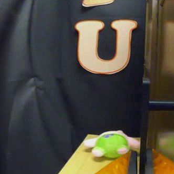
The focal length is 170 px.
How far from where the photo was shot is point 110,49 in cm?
87.0

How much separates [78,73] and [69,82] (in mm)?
86

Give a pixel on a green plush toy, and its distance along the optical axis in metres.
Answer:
(111, 143), 0.643 metres

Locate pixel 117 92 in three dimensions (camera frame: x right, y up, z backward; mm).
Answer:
(170, -35, -924)

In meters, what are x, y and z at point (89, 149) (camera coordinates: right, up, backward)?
(-0.004, -0.330, -0.749)

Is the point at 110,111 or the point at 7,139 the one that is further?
the point at 110,111

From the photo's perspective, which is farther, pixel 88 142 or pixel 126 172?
pixel 88 142

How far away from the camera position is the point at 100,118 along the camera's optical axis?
1.008 m

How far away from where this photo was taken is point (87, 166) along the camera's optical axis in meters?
0.597

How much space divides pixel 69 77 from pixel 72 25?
13.29 inches

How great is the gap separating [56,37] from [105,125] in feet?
2.166

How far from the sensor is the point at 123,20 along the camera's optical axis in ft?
2.670

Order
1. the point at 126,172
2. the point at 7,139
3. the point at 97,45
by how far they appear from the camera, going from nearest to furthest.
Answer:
the point at 126,172, the point at 7,139, the point at 97,45

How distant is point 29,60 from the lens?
869 mm

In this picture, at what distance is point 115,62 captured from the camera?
0.878m

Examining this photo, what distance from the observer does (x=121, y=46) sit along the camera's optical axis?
0.846 m

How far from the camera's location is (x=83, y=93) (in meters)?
0.991

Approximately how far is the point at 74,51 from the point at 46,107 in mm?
391
